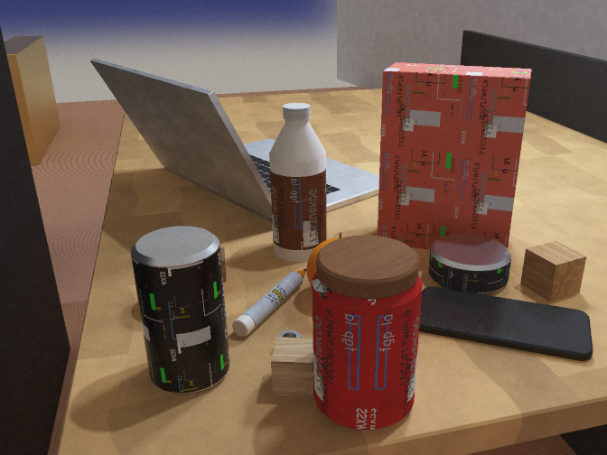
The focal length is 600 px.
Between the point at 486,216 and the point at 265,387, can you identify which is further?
the point at 486,216

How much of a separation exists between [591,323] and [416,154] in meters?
0.252

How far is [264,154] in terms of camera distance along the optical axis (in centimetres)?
102.7

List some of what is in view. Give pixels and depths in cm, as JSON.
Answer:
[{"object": "can", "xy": [182, 308], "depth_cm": 44.5}, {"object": "marker", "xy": [267, 303], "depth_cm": 57.5}, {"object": "block", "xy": [553, 270], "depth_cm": 58.3}, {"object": "laptop", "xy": [213, 143], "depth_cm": 74.0}]

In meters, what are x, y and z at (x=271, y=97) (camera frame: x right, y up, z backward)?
(-0.081, 0.332, -1.518)

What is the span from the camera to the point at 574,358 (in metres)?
0.505

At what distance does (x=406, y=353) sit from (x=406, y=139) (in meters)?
0.315

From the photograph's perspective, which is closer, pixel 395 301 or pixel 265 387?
pixel 395 301

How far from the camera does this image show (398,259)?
16.16 inches

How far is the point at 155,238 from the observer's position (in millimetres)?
463

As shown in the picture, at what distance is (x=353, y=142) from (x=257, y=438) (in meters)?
0.777

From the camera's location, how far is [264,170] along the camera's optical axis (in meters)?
0.949

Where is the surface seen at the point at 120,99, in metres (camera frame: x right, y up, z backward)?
(-0.273, 0.191, -0.903)

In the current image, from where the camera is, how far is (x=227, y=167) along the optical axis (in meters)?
0.768

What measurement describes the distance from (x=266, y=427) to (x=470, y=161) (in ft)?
1.205

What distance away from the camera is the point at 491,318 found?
21.86 inches

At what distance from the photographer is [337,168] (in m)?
0.955

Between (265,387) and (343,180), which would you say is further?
(343,180)
